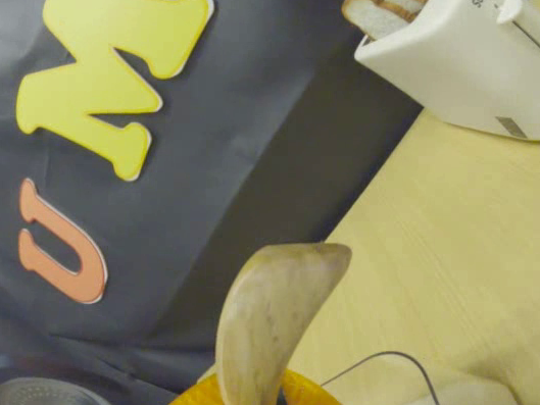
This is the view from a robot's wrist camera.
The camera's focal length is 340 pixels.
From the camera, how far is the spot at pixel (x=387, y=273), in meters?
Roughly 0.385 meters

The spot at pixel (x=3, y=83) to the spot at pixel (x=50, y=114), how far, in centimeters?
Roughly 15.4 centimeters

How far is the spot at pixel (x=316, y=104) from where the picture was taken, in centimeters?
Roughly 45.2 centimeters

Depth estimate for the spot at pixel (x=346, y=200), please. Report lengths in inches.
Roughly 21.3 inches

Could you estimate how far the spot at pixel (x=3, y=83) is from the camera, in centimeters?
Roughly 45.3 centimeters

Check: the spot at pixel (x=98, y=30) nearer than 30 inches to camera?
Yes

